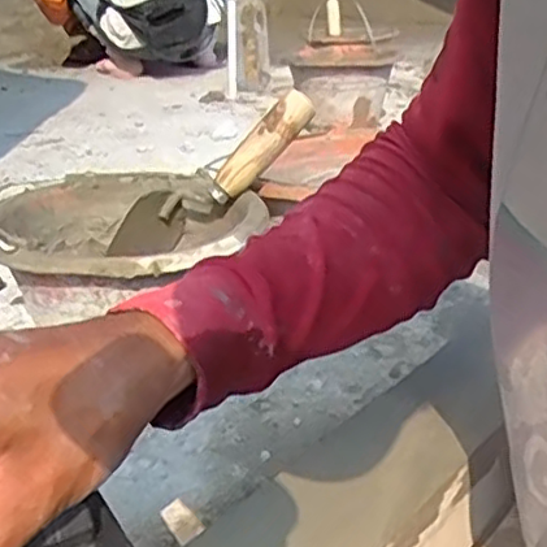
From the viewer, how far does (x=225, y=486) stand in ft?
1.933

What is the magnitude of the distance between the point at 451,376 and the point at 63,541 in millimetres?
283

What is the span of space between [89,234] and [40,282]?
0.562 feet

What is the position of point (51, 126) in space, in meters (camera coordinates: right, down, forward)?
(-0.519, -0.343, 1.766)

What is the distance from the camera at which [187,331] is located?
12.40 inches

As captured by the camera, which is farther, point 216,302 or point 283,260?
point 283,260

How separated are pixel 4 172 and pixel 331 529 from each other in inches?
48.83

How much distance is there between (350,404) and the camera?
2.282ft

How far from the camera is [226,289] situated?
33.8cm

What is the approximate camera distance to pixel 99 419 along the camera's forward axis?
28.9 cm

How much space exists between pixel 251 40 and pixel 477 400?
1.717 m

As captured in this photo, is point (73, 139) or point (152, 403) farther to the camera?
point (73, 139)

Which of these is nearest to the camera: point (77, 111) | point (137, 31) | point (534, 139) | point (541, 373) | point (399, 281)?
point (534, 139)

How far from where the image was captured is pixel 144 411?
30.4 centimetres

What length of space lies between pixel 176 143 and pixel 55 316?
1.010 metres

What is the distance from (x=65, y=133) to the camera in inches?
67.55

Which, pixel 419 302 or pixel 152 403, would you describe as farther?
pixel 419 302

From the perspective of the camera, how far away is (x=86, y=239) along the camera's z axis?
2.562 feet

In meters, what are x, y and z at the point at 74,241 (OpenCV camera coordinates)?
(-0.203, -0.033, 0.775)

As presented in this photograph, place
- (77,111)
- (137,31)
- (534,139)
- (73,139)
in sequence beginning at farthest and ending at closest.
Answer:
(137,31) > (77,111) > (73,139) > (534,139)

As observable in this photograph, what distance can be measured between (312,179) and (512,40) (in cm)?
67.4

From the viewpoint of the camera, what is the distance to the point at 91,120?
6.021 feet

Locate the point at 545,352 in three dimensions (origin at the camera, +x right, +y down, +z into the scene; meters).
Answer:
(0.110, 0.032, 0.317)
